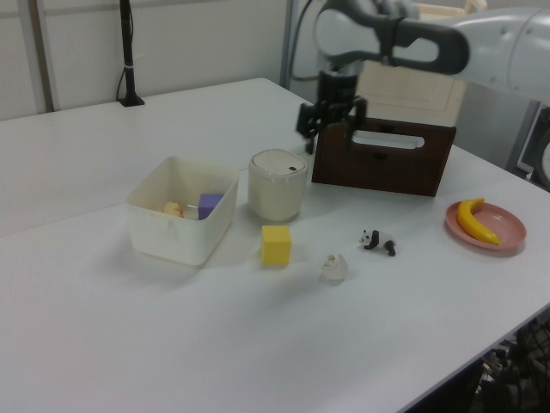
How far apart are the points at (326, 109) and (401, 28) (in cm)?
30.0
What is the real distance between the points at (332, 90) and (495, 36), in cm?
35.1
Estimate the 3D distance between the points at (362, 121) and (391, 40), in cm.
33.4
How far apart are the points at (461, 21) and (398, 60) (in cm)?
9.5
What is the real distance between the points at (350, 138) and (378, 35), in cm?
34.5
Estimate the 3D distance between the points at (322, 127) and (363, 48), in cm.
26.0
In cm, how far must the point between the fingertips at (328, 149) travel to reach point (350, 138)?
4.9
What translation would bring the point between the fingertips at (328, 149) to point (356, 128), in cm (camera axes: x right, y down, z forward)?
5.4, -4.0, -1.2
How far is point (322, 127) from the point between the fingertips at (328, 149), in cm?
7.2
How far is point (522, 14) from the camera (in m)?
0.651
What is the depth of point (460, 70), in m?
0.688
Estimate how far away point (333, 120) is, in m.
1.019
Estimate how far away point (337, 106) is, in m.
1.004
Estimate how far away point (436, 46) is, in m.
0.686
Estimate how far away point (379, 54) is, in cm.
74.9
